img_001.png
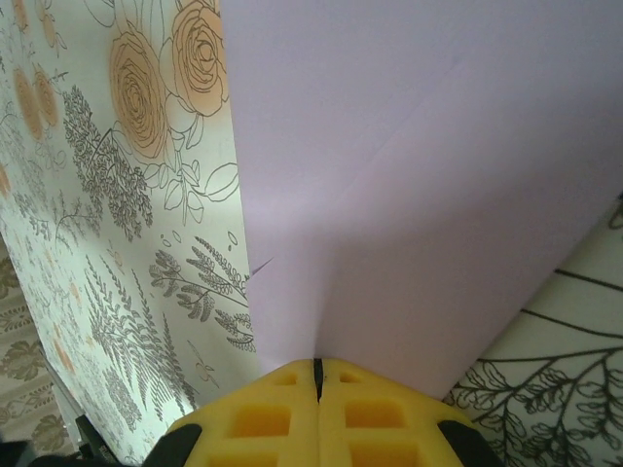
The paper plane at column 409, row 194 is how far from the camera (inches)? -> 2.5 inches
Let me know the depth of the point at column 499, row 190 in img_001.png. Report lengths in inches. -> 2.1 inches
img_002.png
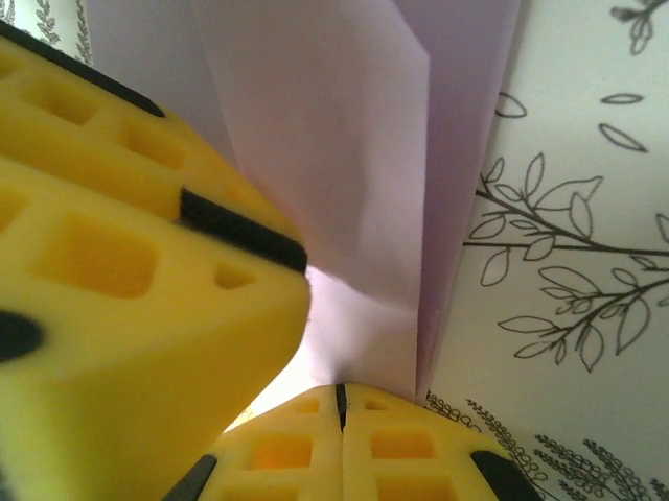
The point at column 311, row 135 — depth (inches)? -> 2.9 inches
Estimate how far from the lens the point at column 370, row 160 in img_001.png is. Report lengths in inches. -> 2.7 inches
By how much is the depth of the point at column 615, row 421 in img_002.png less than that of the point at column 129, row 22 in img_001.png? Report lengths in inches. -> 2.0 inches
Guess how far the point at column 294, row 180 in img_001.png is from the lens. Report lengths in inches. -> 3.3 inches
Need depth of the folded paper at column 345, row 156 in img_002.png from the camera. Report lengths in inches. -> 2.8 inches
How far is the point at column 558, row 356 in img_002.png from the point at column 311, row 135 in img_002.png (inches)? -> 2.1 inches
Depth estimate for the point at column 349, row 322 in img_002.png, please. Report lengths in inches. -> 3.3 inches
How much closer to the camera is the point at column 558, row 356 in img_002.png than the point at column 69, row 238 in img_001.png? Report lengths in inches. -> 7.0 inches
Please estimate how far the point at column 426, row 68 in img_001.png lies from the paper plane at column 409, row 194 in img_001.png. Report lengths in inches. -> 0.8 inches
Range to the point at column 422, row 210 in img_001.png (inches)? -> 2.5 inches
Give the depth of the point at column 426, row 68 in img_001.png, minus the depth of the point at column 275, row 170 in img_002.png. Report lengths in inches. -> -1.0 inches
